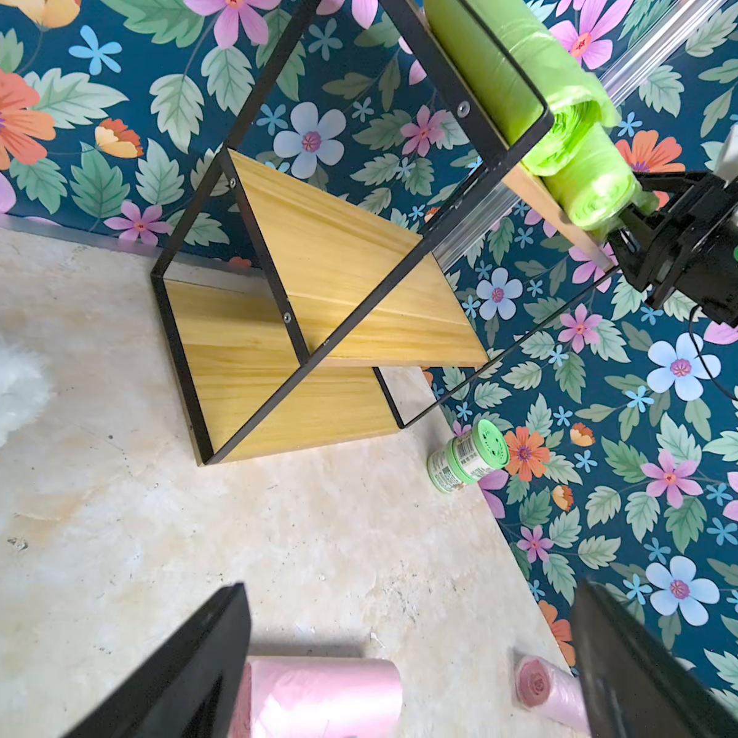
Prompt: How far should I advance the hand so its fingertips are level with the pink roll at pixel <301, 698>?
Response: I'd say 10.4 centimetres.

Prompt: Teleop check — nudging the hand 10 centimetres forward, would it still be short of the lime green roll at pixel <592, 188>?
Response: Yes.

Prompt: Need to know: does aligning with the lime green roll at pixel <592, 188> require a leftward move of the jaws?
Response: No.

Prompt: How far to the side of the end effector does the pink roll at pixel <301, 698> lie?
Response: Should be 8.5 centimetres left.

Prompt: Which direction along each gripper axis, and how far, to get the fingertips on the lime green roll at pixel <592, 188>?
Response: It's 11.2 centimetres right, 6.7 centimetres up and 22.6 centimetres forward in the gripper's frame.

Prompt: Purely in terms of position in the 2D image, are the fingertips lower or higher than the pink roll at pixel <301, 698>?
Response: The fingertips are higher in the 2D image.

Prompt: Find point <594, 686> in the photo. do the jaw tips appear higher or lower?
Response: In the photo, the jaw tips appear higher than point <594, 686>.

